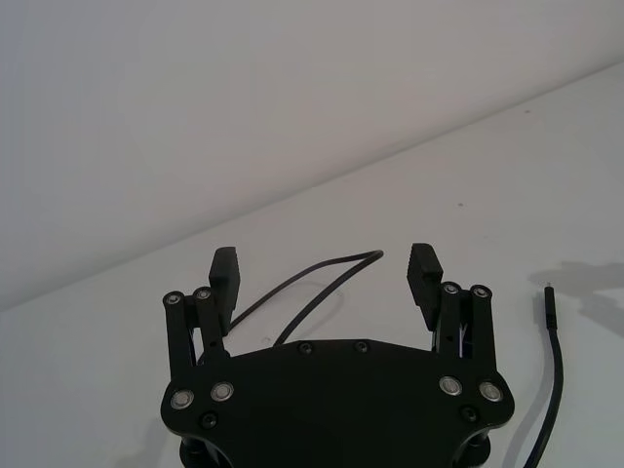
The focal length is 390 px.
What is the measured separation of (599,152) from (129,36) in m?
0.498

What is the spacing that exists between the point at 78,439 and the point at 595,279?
42.7 cm

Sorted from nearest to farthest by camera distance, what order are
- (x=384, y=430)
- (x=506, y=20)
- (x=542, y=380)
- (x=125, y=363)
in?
(x=384, y=430) < (x=542, y=380) < (x=125, y=363) < (x=506, y=20)

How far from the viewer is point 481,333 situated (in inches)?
5.06

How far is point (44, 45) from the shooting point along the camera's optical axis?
0.341 m

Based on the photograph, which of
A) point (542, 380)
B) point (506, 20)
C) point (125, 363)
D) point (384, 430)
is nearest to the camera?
point (384, 430)

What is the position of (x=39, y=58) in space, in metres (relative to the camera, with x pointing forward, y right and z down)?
(0.345, -0.247, -0.161)

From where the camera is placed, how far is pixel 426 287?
15.1 cm

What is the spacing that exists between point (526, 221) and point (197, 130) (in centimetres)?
36.3

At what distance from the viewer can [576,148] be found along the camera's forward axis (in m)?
0.424

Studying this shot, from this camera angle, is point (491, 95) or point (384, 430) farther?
point (491, 95)

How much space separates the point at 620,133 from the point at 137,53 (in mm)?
523

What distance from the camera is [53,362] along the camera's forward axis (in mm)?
376

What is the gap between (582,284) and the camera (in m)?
0.294

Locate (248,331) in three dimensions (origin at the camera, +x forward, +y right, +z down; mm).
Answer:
(345, -57, 87)

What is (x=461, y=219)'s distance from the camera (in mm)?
390

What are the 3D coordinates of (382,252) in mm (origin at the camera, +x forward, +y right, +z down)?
(380, 71, 16)

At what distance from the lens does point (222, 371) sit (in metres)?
0.105

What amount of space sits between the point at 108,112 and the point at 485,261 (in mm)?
402

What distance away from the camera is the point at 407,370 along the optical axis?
0.342ft

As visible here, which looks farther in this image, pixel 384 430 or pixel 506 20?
pixel 506 20

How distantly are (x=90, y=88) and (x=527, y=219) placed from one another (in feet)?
1.472

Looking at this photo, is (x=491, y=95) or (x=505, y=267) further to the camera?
(x=491, y=95)
